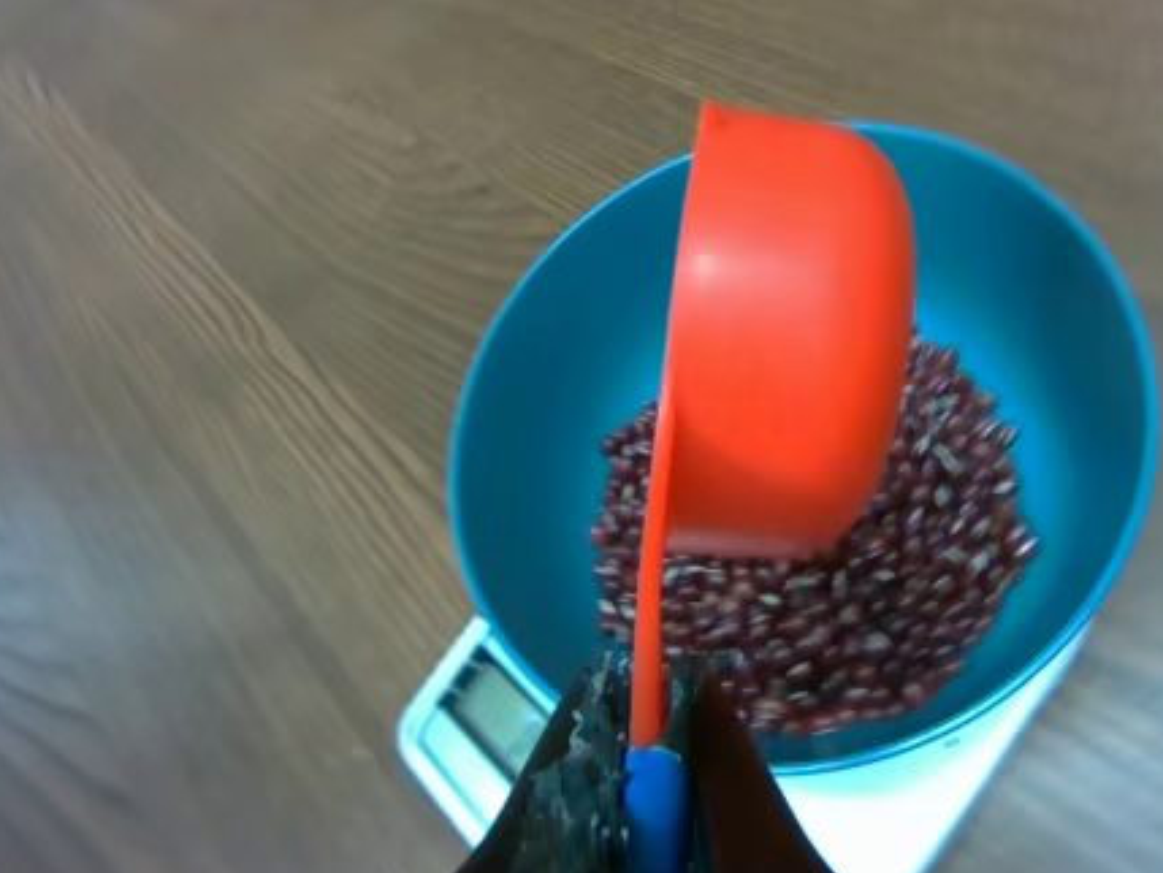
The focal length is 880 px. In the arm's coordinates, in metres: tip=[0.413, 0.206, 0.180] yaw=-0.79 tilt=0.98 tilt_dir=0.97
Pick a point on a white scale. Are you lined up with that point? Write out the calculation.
White scale: at (879, 811)
Where the gripper would land if lowered straight down: (843, 823)
Error right in the picture ≈ 0.010 m
Error up in the picture ≈ 0.003 m
Picture right, in the arm's axes = (cos(yaw), sin(yaw)) = (cos(-0.79), sin(-0.79)) = (0.704, -0.710)
Picture up, in the arm's axes = (-sin(yaw), cos(yaw)) = (0.710, 0.704)
Move = error right * picture right + error up * picture up = 0.010 * (0.704, -0.710) + 0.003 * (0.710, 0.704) = (0.009, -0.005) m
Goal = tip + move = (0.413, 0.206) + (0.009, -0.005) = (0.422, 0.201) m
Length of the move = sqrt(0.009^2 + (-0.005)^2) = 0.010 m
Lined up (within 0.02 m)? 0.010 < 0.02, so yes
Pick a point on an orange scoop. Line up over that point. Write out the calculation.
Orange scoop: at (790, 329)
Where the gripper would land if lowered straight down: (843, 823)
Error right in the picture ≈ 0.019 m (as if seen from straight overhead; perspective puts the point's pixel left of the landing spot)
Error up in the picture ≈ 0.035 m
Picture right, in the arm's axes = (cos(yaw), sin(yaw)) = (cos(-0.79), sin(-0.79)) = (0.704, -0.710)
Picture up, in the arm's axes = (-sin(yaw), cos(yaw)) = (0.710, 0.704)
Move = error right * picture right + error up * picture up = 0.019 * (0.704, -0.710) + 0.035 * (0.710, 0.704) = (0.038, 0.011) m
Goal = tip + move = (0.413, 0.206) + (0.038, 0.011) = (0.451, 0.217) m
Length of the move = sqrt(0.038^2 + 0.011^2) = 0.040 m
Lined up before the move (within 0.02 m)? 0.040 >= 0.02, so no
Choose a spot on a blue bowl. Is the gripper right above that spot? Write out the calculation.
Blue bowl: at (1023, 291)
Where the gripper would land if lowered straight down: (843, 823)
Error right in the picture ≈ 0.065 m
Error up in the picture ≈ 0.123 m
Picture right, in the arm's axes = (cos(yaw), sin(yaw)) = (cos(-0.79), sin(-0.79)) = (0.704, -0.710)
Picture up, in the arm's axes = (-sin(yaw), cos(yaw)) = (0.710, 0.704)
Move = error right * picture right + error up * picture up = 0.065 * (0.704, -0.710) + 0.123 * (0.710, 0.704) = (0.133, 0.040) m
Goal = tip + move = (0.413, 0.206) + (0.133, 0.040) = (0.546, 0.246) m
Length of the move = sqrt(0.133^2 + 0.040^2) = 0.139 m
Lined up (within 0.02 m)? 0.139 >= 0.02, so no
